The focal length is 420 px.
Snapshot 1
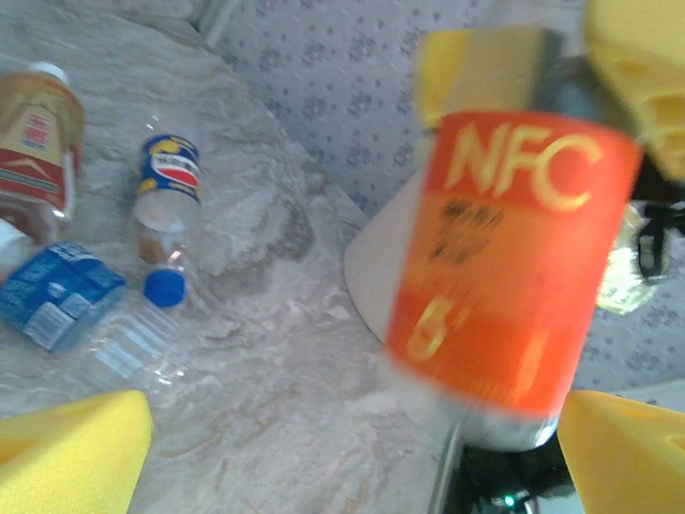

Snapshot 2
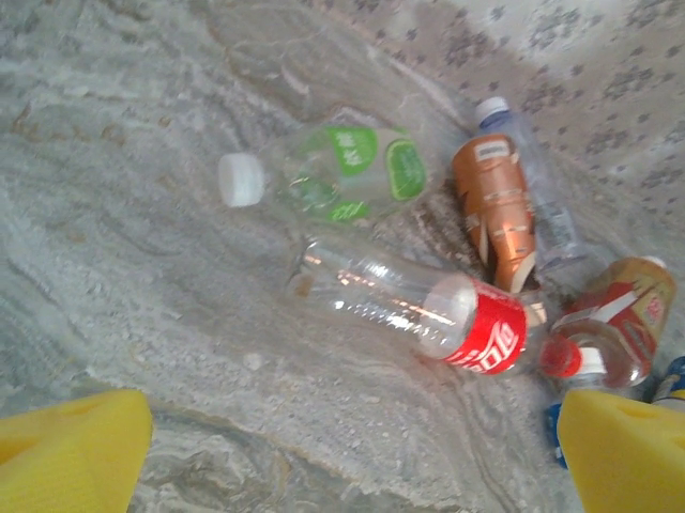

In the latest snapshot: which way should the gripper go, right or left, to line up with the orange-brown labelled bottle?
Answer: right
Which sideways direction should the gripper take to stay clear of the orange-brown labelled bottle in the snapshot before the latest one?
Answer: right
